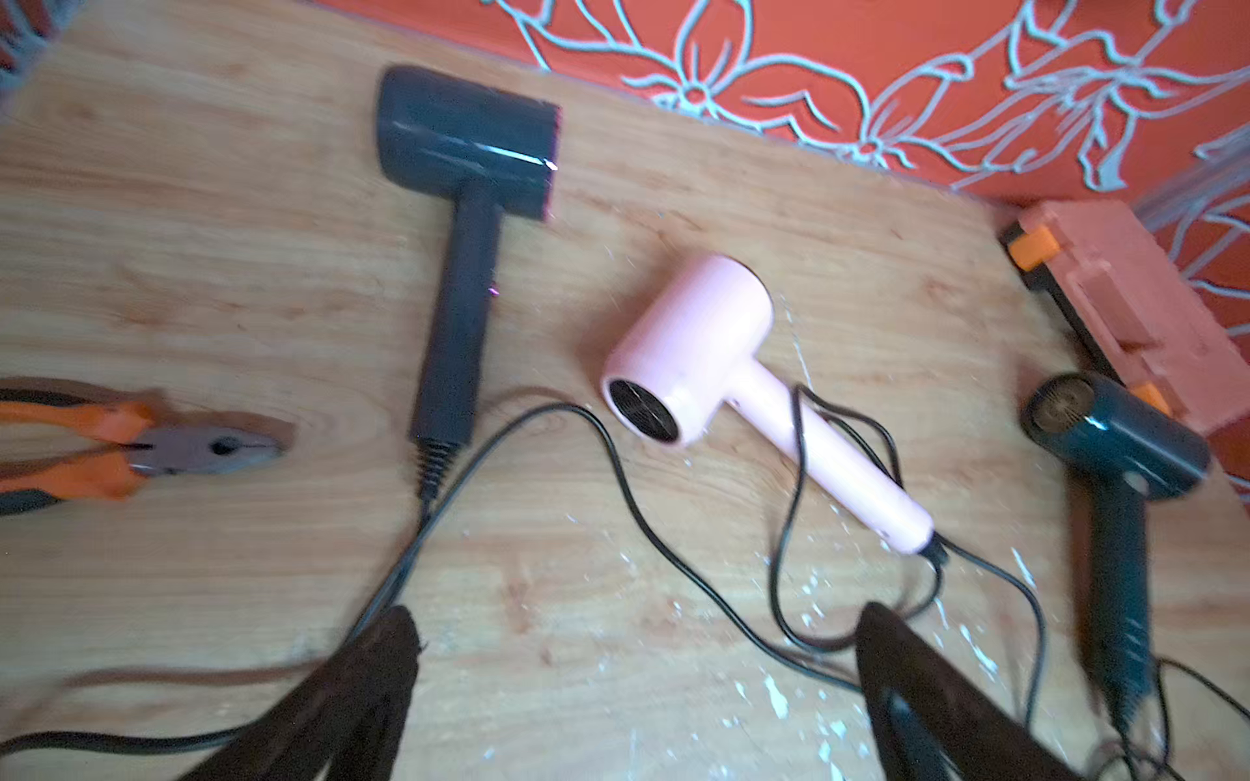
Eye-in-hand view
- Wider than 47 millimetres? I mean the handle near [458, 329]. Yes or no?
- no
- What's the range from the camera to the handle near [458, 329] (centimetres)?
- roughly 25.6 centimetres
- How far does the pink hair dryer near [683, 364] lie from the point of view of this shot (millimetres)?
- roughly 251 millimetres
